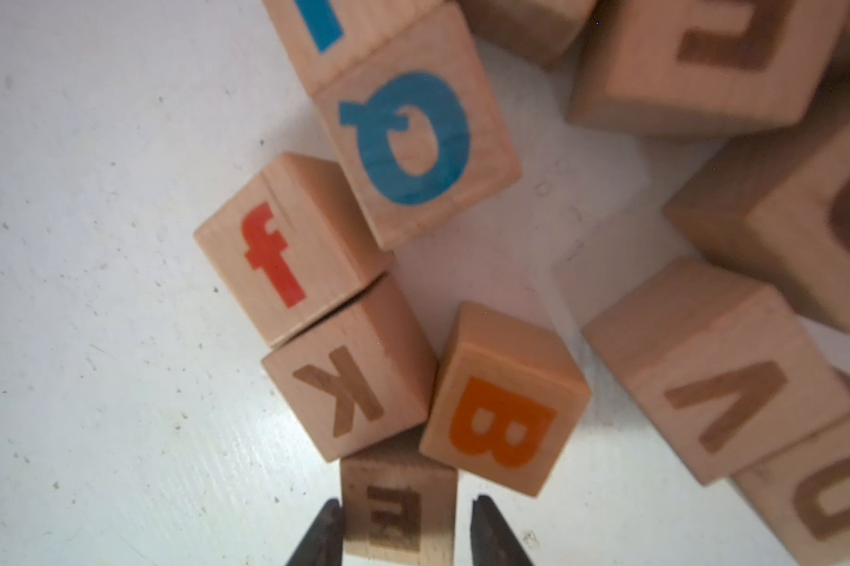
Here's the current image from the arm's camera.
In a left-to-right scan of the image, is the small light-wood cube at x=705, y=343 met before or after the midpoint?
after
Suppose the small light-wood cube at x=705, y=343 and a cup placed at the exact middle of the image trade positions. Which way does the cup travel, right or left?
right
If y grows downward from the top of the photo, does the small light-wood cube at x=705, y=343 have a smaller y than the light-wood letter block at x=409, y=111?
no
After turning the picture upside down, would the small light-wood cube at x=705, y=343 end up nearer the top edge than the light-wood letter block at x=409, y=111?
yes
